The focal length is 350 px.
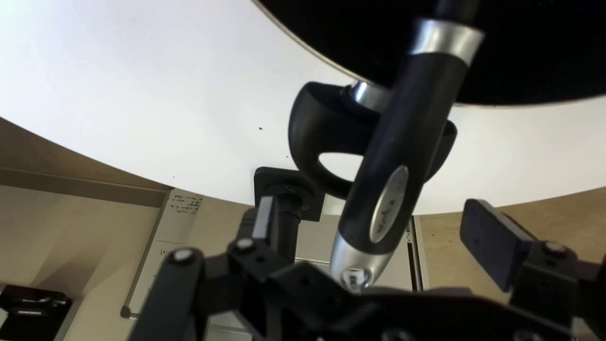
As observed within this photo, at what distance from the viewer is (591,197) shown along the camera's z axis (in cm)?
133.3

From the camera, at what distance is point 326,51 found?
13.2cm

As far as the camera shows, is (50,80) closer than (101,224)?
Yes

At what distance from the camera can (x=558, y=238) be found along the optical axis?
5.118ft

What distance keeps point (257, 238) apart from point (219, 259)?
0.014 m

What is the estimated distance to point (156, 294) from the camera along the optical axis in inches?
3.63

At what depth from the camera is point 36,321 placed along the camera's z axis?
1191 millimetres

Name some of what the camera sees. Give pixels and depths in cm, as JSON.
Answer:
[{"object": "side grip", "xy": [329, 128], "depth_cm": 15.9}]

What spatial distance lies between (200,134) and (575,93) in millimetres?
277

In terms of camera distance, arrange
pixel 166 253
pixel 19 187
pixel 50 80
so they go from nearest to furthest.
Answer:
pixel 50 80 < pixel 166 253 < pixel 19 187

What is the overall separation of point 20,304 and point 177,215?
1.931 ft

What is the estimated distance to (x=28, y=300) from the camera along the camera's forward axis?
1.211 m

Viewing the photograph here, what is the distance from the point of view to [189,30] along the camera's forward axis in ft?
0.800

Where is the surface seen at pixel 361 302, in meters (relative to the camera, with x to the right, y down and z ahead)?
(0.014, 0.032, 0.085)

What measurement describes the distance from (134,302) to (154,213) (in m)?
0.386

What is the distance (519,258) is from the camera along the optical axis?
12.3 cm

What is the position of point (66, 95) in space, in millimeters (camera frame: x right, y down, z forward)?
(-205, -65, 301)

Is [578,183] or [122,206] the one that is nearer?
[578,183]
